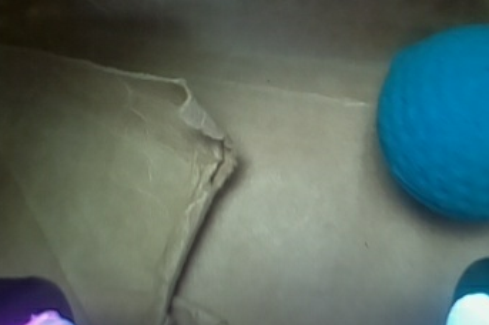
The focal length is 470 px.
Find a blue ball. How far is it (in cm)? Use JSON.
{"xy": [482, 114], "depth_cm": 8.5}
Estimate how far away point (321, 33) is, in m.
0.118
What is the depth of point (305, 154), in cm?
11.6
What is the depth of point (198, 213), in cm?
11.4
